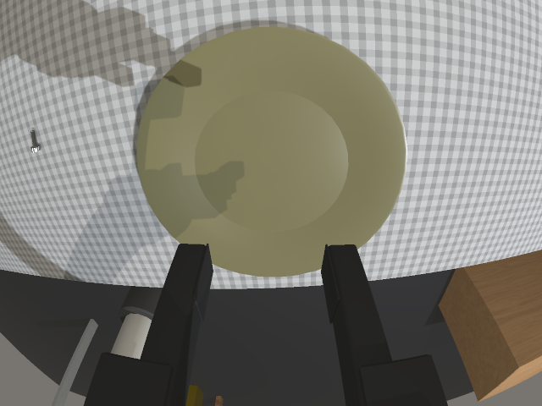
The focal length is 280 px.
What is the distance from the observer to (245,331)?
168.9 cm

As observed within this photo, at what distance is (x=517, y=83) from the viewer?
20.6 centimetres

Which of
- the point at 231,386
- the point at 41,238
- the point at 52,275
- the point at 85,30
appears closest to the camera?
the point at 85,30

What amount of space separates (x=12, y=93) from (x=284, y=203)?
14.73 inches

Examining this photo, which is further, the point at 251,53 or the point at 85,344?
the point at 85,344

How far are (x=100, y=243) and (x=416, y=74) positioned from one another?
0.434 metres

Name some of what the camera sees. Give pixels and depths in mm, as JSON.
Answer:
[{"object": "plate", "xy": [271, 150], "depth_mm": 260}, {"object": "bolt", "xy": [34, 141], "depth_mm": 246}]

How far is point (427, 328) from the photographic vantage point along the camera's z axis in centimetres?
172.5

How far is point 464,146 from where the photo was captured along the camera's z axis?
25.3 centimetres

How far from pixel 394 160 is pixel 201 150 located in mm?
187

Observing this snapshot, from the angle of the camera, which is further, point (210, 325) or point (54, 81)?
point (210, 325)

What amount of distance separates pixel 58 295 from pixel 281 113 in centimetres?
234.9

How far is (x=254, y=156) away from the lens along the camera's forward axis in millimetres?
264

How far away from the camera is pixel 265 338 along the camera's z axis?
68.29 inches

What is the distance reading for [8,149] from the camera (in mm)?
258

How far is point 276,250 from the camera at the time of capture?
316 mm

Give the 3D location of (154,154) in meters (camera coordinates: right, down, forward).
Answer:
(-0.113, -0.047, 0.251)

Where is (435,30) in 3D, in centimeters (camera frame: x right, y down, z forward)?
(15.6, -16.3, 19.4)
